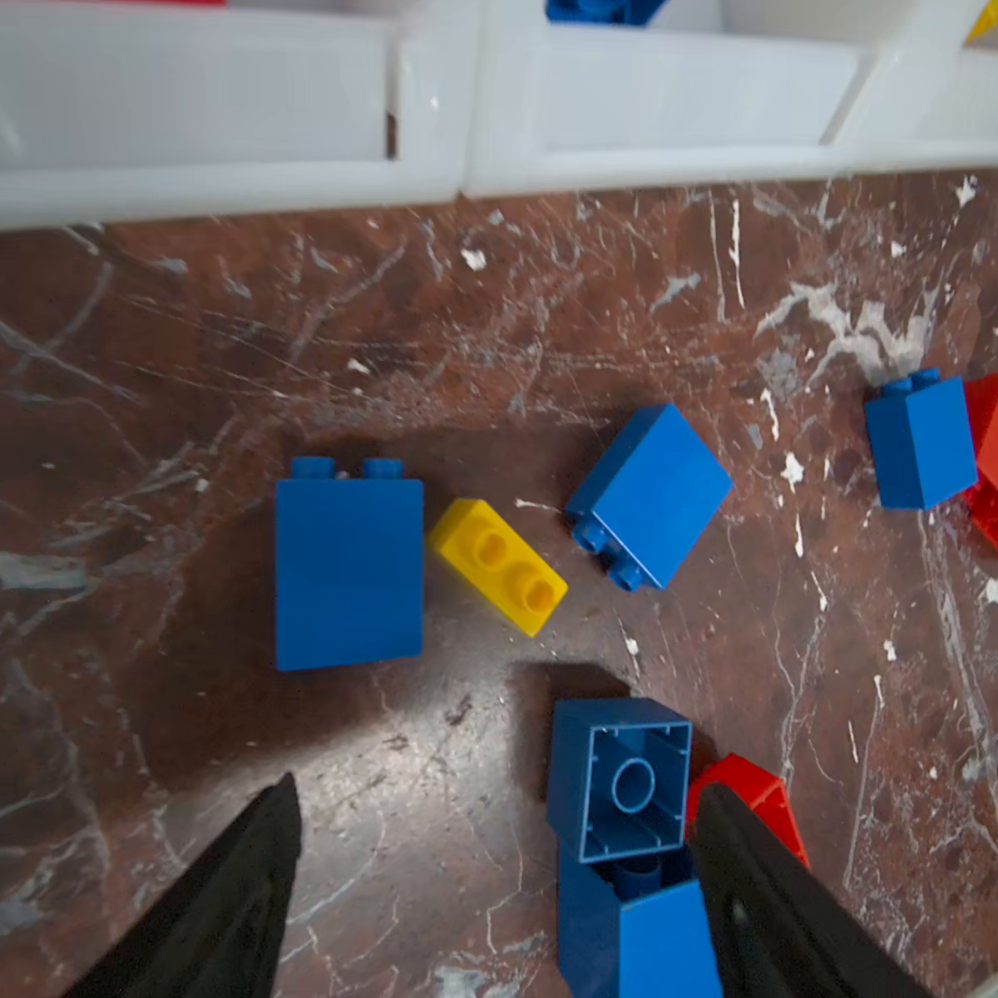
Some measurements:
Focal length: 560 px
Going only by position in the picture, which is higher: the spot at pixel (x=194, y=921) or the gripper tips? the gripper tips
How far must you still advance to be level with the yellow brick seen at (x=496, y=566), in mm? roughly 45 millimetres
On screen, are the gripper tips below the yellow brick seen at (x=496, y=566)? yes
